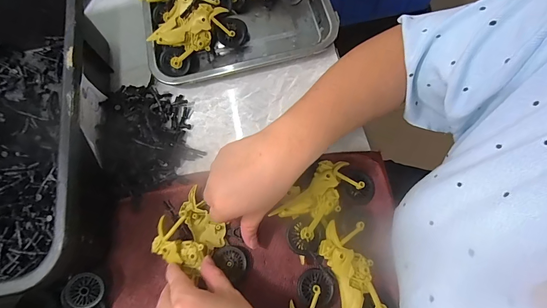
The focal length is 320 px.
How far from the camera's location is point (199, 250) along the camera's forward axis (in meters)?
0.33

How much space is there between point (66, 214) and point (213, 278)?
14.5 cm

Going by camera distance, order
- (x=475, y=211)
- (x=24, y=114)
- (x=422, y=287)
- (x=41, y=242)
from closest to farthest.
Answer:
1. (x=475, y=211)
2. (x=422, y=287)
3. (x=41, y=242)
4. (x=24, y=114)

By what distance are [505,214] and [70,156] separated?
37.3 cm

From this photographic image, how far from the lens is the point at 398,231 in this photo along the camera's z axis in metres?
0.32

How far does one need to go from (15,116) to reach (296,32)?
38.8 centimetres

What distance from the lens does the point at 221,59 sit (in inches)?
17.74

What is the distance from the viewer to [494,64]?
0.25 meters

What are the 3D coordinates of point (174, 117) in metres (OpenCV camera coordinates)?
(-0.130, -0.049, 0.426)

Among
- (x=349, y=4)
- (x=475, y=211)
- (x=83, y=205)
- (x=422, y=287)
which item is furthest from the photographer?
(x=349, y=4)

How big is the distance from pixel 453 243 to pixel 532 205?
0.215 feet

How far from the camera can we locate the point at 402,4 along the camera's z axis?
41.90 inches

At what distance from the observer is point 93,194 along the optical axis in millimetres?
344

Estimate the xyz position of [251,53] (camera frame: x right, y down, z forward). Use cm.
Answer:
(-3.0, -14.3, 45.2)

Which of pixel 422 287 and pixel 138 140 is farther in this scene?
pixel 138 140

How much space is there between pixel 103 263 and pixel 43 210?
0.10 metres

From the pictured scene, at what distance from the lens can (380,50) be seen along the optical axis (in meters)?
0.33

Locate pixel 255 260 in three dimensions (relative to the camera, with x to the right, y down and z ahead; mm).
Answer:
(-20, 117, 352)

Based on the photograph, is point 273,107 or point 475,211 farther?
point 273,107

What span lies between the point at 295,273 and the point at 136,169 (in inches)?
8.65

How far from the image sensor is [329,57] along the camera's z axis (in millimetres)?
435

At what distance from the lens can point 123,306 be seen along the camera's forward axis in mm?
354

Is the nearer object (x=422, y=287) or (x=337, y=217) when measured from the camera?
(x=422, y=287)
